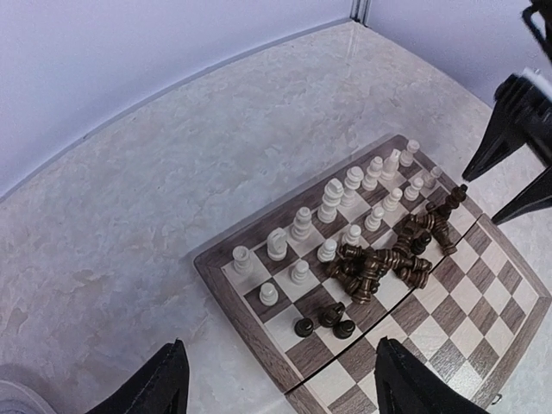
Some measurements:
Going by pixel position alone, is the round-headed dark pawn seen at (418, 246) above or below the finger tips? above
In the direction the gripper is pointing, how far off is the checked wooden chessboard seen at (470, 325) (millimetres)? 98 millimetres
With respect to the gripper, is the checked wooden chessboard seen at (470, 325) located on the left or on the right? right
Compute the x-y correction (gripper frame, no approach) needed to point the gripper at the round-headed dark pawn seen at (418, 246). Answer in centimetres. right: 13.3 centimetres; down: 6.2 centimetres
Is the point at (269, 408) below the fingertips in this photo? yes
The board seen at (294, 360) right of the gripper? yes
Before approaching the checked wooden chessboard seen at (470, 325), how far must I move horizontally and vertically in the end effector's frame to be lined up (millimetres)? right: 183 millimetres; down: 117 millimetres
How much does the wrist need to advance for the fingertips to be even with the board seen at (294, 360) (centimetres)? 8.6 centimetres
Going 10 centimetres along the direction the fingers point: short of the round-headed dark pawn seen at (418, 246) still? yes
